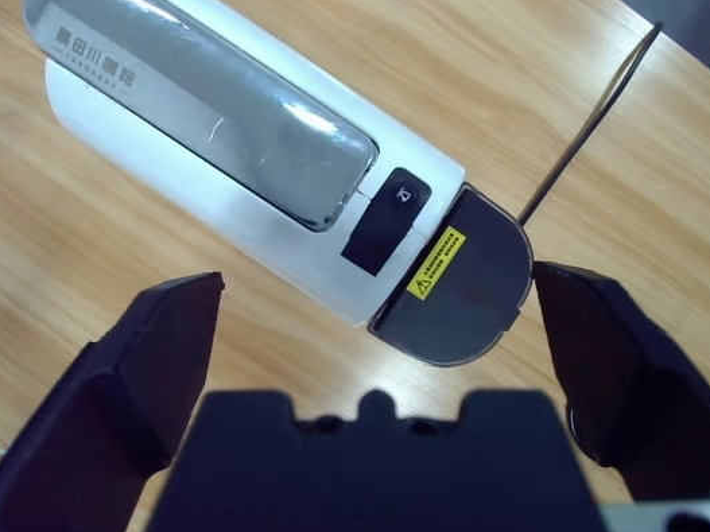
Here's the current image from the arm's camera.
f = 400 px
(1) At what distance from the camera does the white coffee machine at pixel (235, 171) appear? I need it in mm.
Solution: 186
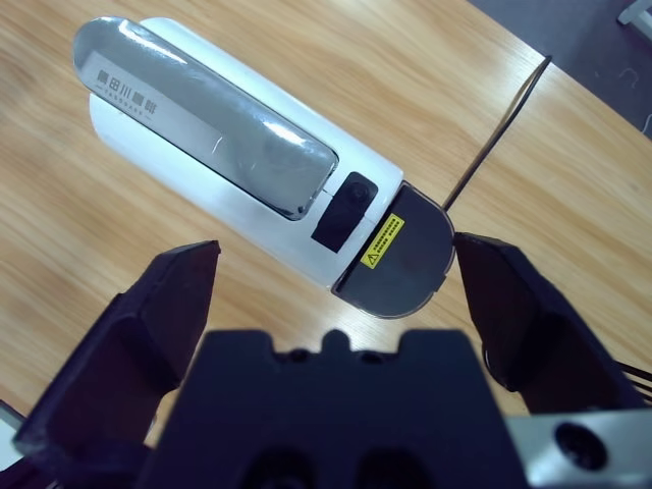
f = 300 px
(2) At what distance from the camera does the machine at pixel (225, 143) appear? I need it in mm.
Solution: 178
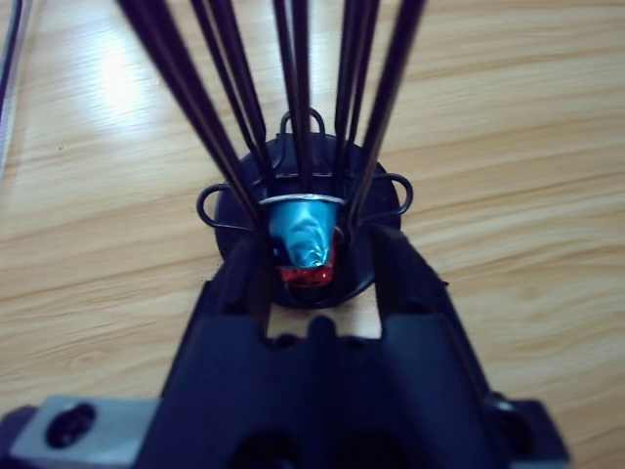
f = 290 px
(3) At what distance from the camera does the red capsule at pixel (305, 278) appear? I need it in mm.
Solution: 128
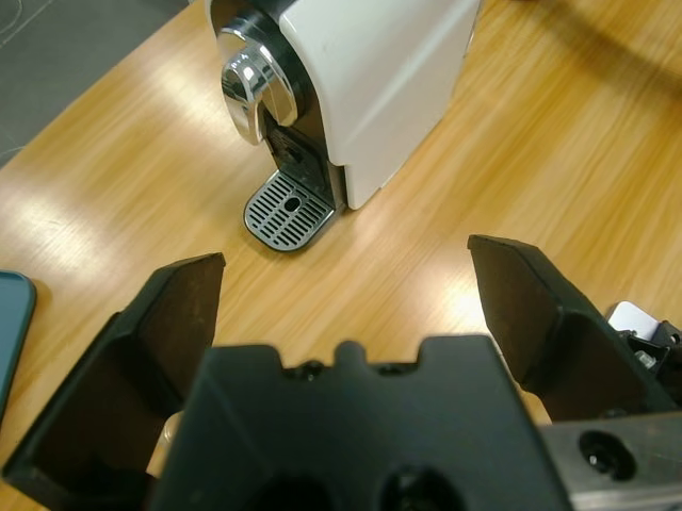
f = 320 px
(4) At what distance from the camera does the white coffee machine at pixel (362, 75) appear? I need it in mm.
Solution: 204
